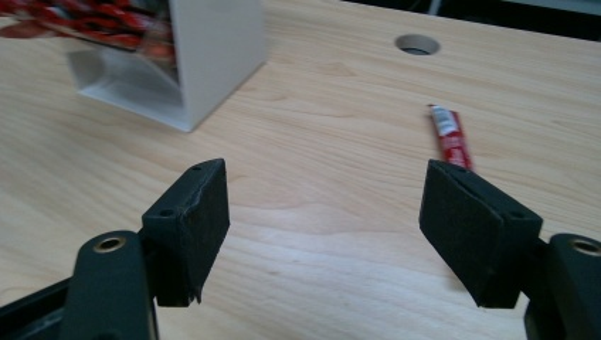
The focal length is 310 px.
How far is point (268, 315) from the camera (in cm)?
15.9
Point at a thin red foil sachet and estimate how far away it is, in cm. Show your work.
Pixel: (451, 135)
Opposite edges: (440, 140), (463, 134)
Apparent span = sqrt((463 - 440)^2 + (140 - 134)^2) = 24 px
Actual span: about 1.8 cm
Distance = focal length * actual span / apparent span = 310 * 1.8 / 24 = 23.2 cm
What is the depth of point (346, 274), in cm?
17.2
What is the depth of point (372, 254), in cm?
18.0
